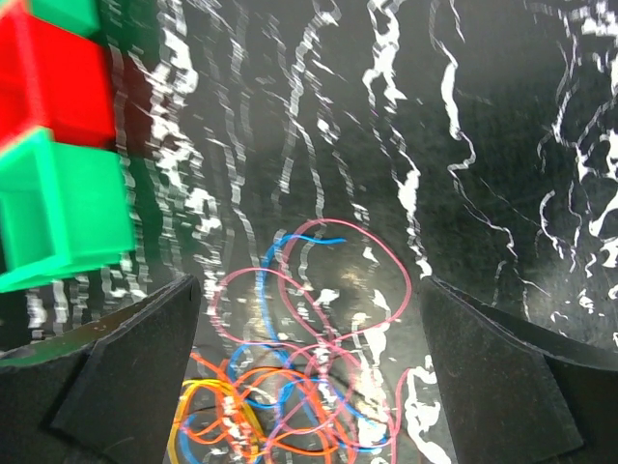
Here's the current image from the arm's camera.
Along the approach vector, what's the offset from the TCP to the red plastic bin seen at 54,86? 24.1 centimetres from the fingertips.
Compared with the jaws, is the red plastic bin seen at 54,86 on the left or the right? Looks like left.
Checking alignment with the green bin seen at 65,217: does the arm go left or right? The answer is left.
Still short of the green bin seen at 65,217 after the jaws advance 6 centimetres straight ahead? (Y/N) Y
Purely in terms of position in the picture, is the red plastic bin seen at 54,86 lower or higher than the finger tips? In the picture, the red plastic bin seen at 54,86 appears higher than the finger tips.
